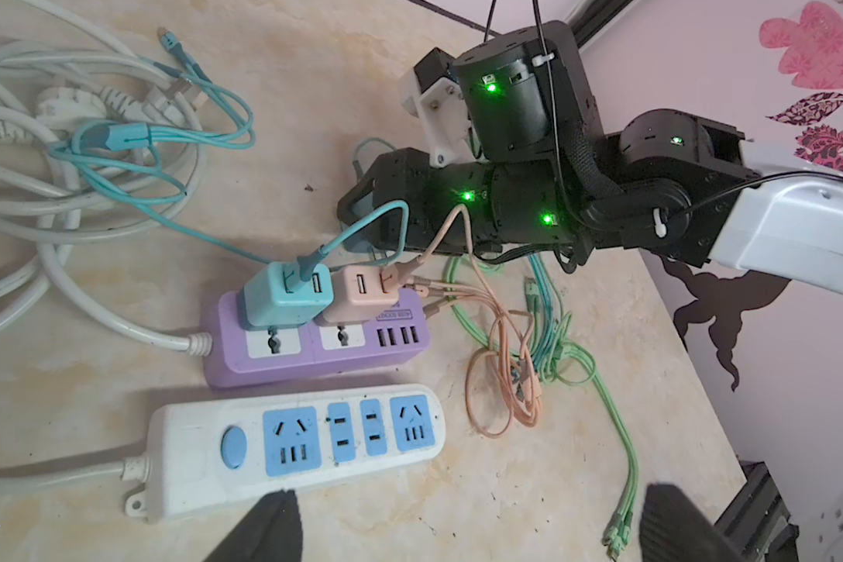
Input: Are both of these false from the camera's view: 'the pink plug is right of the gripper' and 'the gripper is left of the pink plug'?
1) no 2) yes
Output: 2
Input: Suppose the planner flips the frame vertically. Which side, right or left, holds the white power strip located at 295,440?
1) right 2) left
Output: 2
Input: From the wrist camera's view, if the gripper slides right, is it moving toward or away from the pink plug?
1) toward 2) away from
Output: 2
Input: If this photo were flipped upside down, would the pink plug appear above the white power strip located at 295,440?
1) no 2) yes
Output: 1
